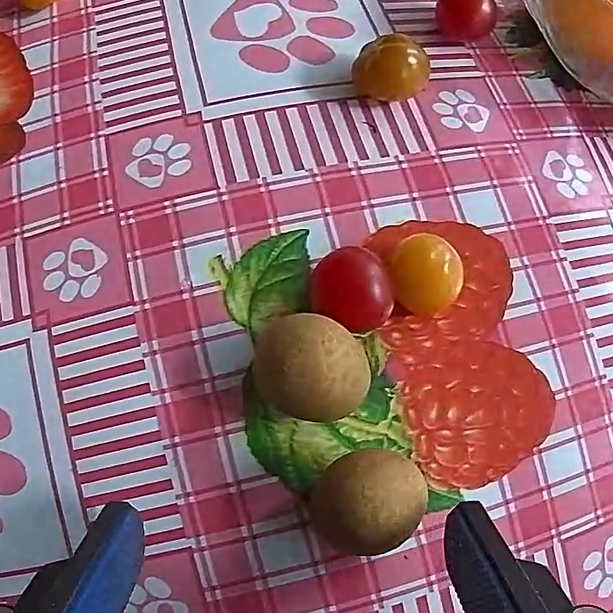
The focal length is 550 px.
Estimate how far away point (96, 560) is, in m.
0.09
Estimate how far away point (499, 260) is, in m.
0.15
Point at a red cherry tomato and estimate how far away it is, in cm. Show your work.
Location: (349, 290)
Opposite edges: (314, 267), (393, 308)
Size in the image = sqrt((393 - 314)^2 + (308 - 267)^2) = 89 px
Physical size: about 2.2 cm
Depth = focal length * physical size / size in the image = 550 * 2.2 / 89 = 13.6 cm
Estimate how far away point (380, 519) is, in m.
0.12
